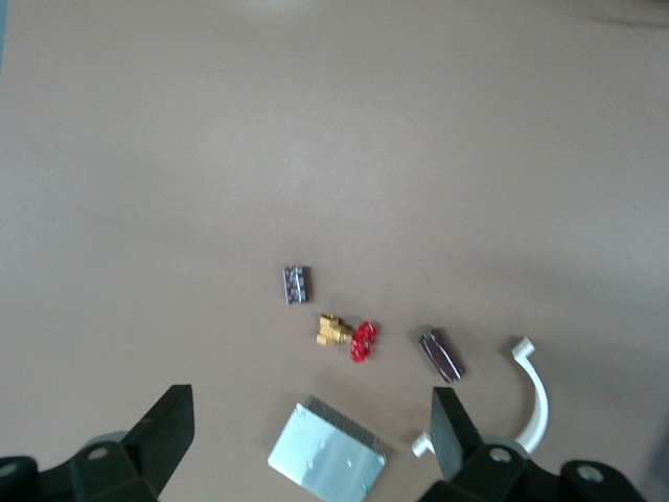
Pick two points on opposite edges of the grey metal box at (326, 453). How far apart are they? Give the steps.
True size ≈ 13.0 cm
Edges: (284, 427), (373, 482)
Size in pixels = √((373 − 284)² + (482 − 427)²) = 105 px
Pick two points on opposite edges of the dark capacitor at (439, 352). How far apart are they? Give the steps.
True size ≈ 7.0 cm
Edges: (426, 330), (457, 381)
Size in pixels = √((457 − 426)² + (381 − 330)²) = 60 px
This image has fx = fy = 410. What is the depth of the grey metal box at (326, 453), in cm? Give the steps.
Distance from the camera = focal length × true size ÷ size in pixels = 410 × 13.0 ÷ 105 = 50.8 cm
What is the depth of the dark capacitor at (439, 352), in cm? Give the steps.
Distance from the camera = focal length × true size ÷ size in pixels = 410 × 7.0 ÷ 60 = 47.8 cm
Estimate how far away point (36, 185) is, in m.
0.623
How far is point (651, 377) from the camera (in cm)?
45.6
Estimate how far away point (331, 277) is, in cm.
53.0
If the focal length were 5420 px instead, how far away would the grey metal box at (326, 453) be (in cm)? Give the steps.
Distance from the camera = focal length × true size ÷ size in pixels = 5420 × 13.0 ÷ 105 = 671.0 cm
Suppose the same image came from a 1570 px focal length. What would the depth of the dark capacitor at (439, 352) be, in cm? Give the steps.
Distance from the camera = focal length × true size ÷ size in pixels = 1570 × 7.0 ÷ 60 = 183.2 cm
